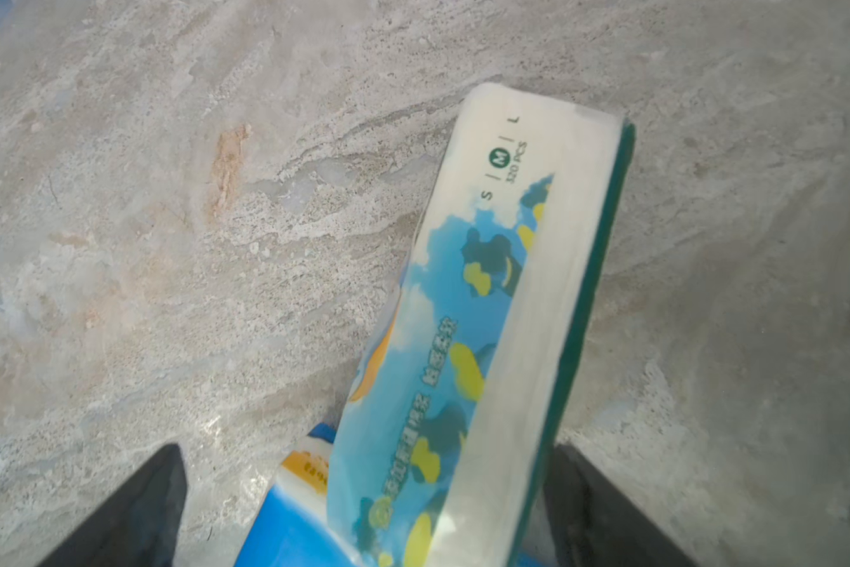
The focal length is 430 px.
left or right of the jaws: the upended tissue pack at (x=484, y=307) right
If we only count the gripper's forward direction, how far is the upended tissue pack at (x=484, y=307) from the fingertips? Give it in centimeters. 4.3
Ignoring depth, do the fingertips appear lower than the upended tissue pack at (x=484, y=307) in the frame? yes
